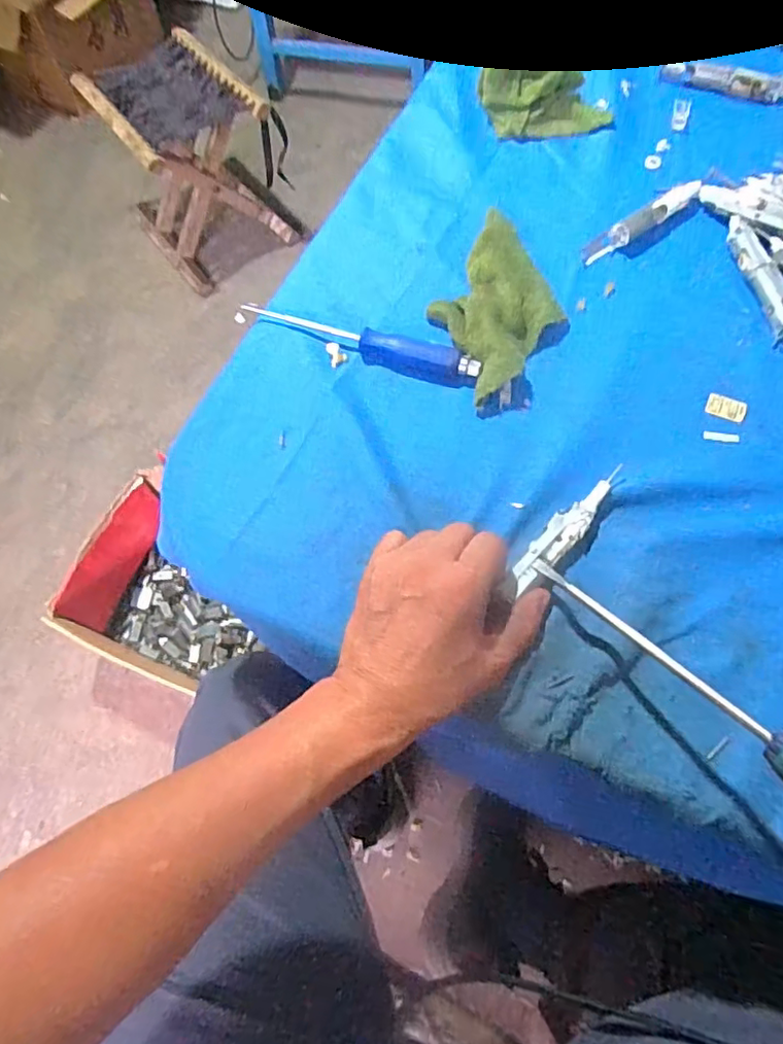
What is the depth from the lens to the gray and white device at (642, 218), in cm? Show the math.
Edges: (582, 260), (701, 184)
Physical size parallel to the image plane: about 11.4 cm
Size in the image = sqrt((701 - 582)^2 + (260 - 184)^2) = 141 px
Focal length: about 600 px
Depth = focal length * physical size / size in the image = 600 * 11.4 / 141 = 48.5 cm
